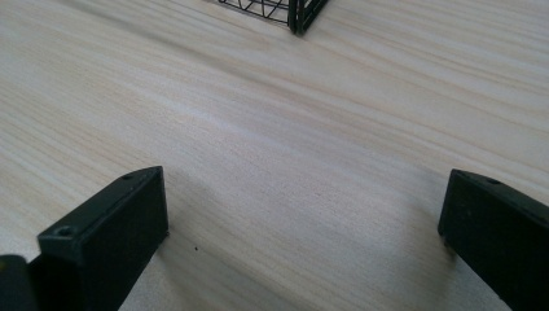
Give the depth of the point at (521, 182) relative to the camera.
10.1 cm
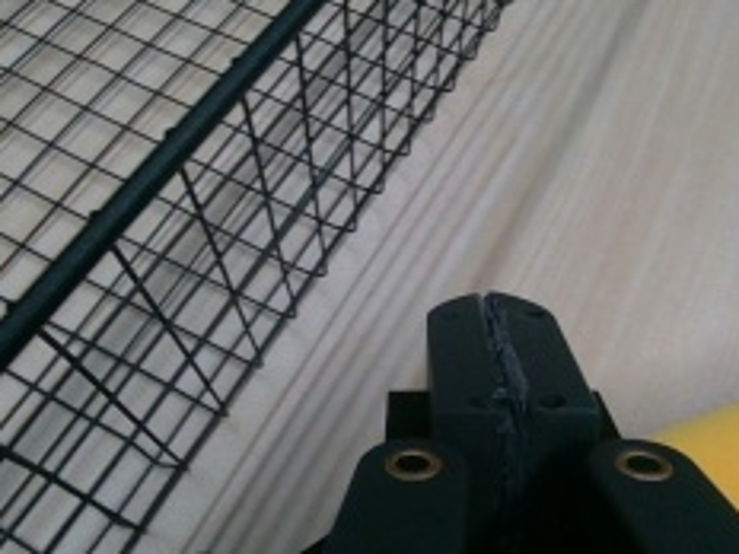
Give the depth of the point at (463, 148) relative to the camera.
18.4 cm
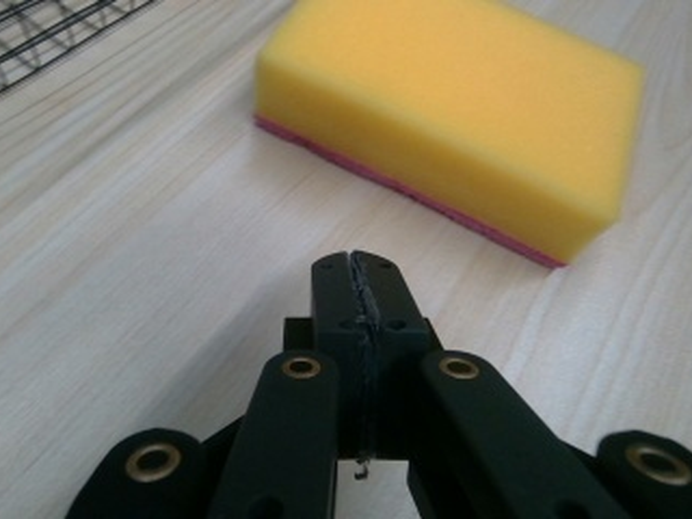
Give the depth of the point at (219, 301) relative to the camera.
13.0 cm
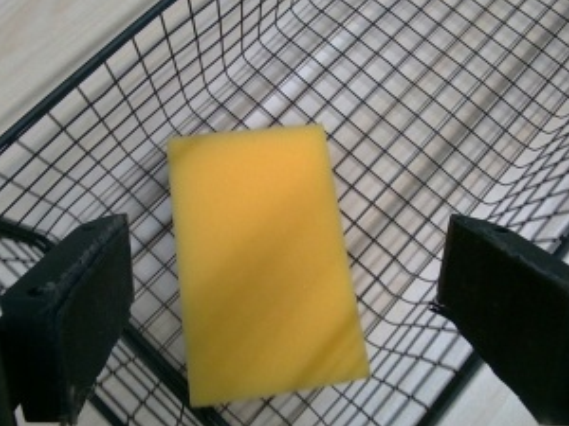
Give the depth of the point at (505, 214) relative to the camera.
21.5 cm
